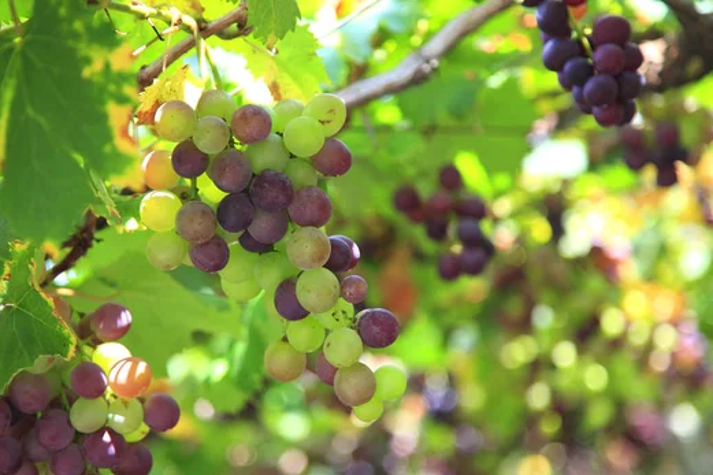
(1) Estimate the physical length of the grape bunch at pixel 268,230 from the picture. Round it. Spell it out.
Solution: Sixteen centimetres
(2) The grape bunch at pixel 268,230: how wide? Round it. Spell it out.
Solution: Nine centimetres
(3) Pick the nearer of the dark purple grape cluster at pixel 450,223 and the grape bunch at pixel 268,230.
Solution: The grape bunch
(4) Using depth, how far is the dark purple grape cluster at pixel 450,223 from the green leaf at pixel 15,331? Round it. Spell it out.
Solution: Fifty-eight centimetres
(5) Report the depth value at the green leaf at pixel 15,331. Round it. Spell it out.
Solution: Fifty-seven centimetres
